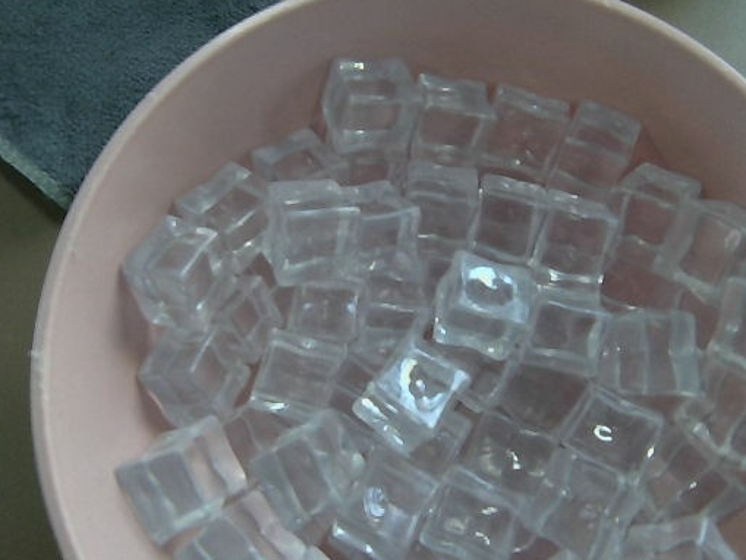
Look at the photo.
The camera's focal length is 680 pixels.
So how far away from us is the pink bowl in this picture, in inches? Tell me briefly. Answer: The camera is 7.8 in from the pink bowl.
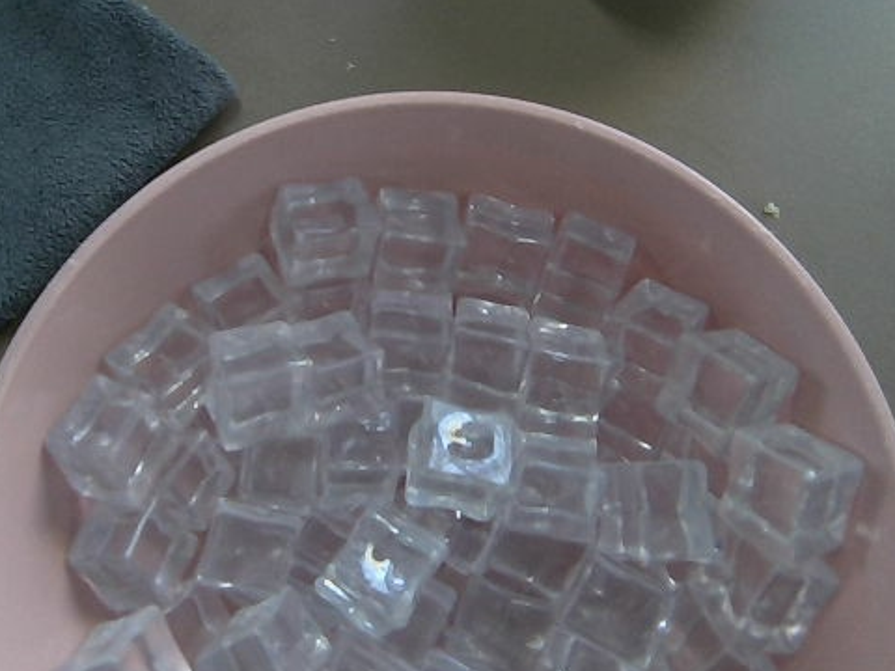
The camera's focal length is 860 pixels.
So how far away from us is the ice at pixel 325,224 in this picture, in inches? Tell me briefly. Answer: The camera is 9.1 in from the ice at pixel 325,224.
